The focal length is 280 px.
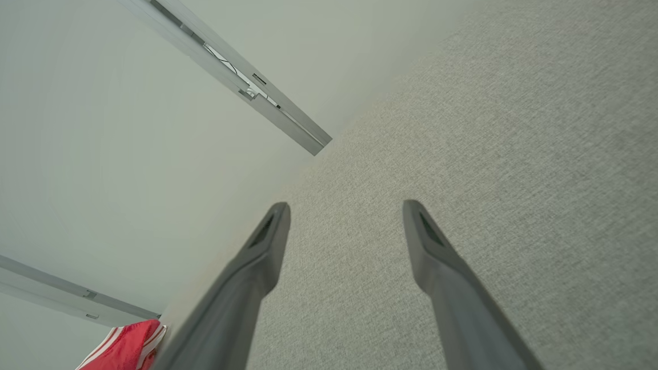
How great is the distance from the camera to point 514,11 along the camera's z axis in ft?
0.934

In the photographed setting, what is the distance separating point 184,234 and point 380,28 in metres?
0.830

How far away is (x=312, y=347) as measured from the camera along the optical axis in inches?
8.74

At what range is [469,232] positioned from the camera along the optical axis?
0.594 feet

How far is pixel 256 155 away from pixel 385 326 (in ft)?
2.170

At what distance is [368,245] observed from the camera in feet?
0.781

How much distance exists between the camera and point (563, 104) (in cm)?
18.2

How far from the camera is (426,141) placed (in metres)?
0.261

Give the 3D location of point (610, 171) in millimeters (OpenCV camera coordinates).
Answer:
(151, -8, 143)

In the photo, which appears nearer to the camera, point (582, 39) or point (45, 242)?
point (582, 39)

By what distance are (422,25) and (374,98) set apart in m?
0.330

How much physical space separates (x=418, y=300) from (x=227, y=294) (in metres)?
0.147

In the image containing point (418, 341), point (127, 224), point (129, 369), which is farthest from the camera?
point (127, 224)

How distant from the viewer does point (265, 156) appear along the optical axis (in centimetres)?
78.3

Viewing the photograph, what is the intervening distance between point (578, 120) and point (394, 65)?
21.91 inches

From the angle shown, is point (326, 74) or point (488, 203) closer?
point (488, 203)

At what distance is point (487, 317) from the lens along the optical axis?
6.3cm

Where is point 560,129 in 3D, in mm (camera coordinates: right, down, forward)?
(148, -35, 174)

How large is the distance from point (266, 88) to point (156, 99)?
26.4 centimetres

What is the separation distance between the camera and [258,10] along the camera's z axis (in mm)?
590

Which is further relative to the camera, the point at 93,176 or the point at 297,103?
the point at 93,176

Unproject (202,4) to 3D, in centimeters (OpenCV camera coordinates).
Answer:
(-26.0, -37.1, 57.8)

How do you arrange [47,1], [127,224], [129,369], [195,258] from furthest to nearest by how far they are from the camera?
1. [195,258]
2. [127,224]
3. [47,1]
4. [129,369]
